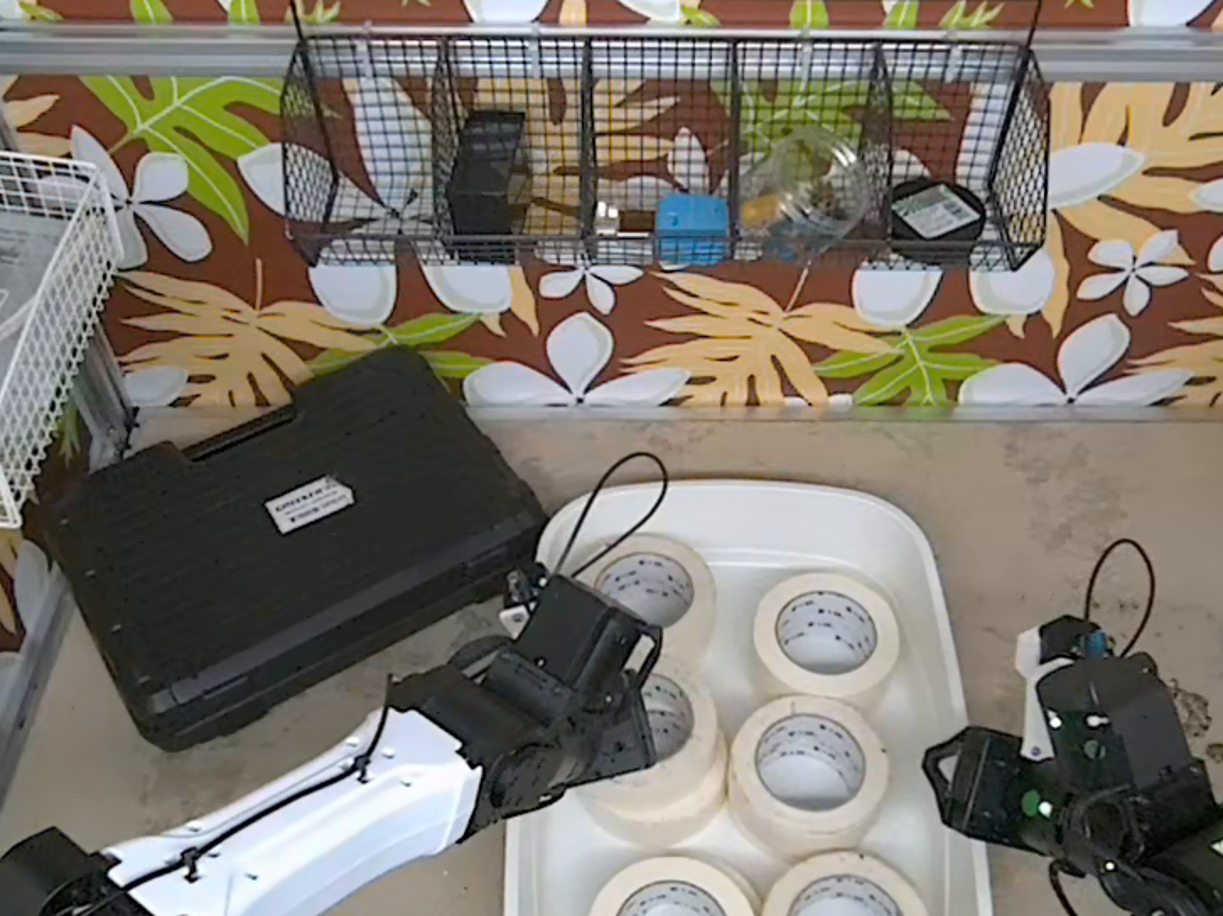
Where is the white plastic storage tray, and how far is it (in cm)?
(797, 862), 86.8 cm
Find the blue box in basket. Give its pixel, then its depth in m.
(694, 226), 0.969 m
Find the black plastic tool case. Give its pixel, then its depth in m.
(262, 554), 1.051 m
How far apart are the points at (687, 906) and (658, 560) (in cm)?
29.5
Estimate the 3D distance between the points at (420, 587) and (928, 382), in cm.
56.6
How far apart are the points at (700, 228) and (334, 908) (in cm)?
61.5
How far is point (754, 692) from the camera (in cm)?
101.9
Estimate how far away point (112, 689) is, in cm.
98.8
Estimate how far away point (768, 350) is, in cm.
122.2
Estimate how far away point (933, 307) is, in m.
1.180
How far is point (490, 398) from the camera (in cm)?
127.7
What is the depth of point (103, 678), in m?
0.999
